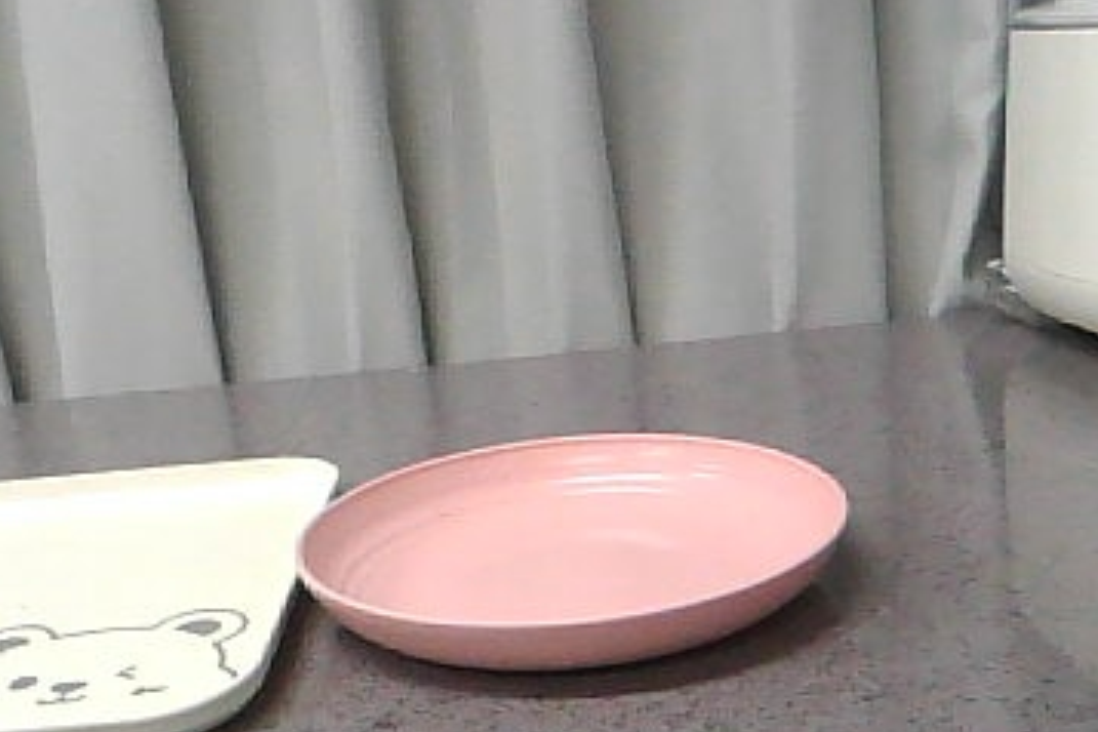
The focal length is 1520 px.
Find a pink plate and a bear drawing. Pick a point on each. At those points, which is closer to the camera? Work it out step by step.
Pink plate: pixel (558, 552), depth ≈ 57.7 cm
Bear drawing: pixel (16, 675), depth ≈ 52.3 cm
Comparison: 52.3 < 57.7
Closer to the camera: bear drawing
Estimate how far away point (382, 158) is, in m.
0.905
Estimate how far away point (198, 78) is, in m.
0.908
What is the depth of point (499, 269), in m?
0.945
